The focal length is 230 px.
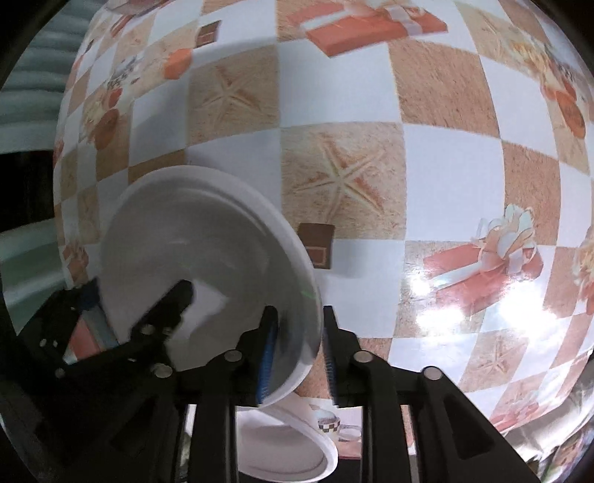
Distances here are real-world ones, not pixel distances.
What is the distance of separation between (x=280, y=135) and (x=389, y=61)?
10.5cm

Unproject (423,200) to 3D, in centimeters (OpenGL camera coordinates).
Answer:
(8.4, 3.3, -13.8)

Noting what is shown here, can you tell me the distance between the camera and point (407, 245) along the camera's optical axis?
147mm

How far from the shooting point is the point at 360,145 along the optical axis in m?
0.140

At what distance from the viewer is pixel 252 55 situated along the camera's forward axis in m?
0.136

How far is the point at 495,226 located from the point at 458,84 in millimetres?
113

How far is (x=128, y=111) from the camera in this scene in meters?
0.171

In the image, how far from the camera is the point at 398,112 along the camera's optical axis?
128 millimetres

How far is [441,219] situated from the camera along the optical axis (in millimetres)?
137

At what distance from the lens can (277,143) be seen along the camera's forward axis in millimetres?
151

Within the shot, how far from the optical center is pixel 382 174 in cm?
14.1

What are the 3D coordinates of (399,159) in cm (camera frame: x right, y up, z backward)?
(6.8, 6.0, -13.6)
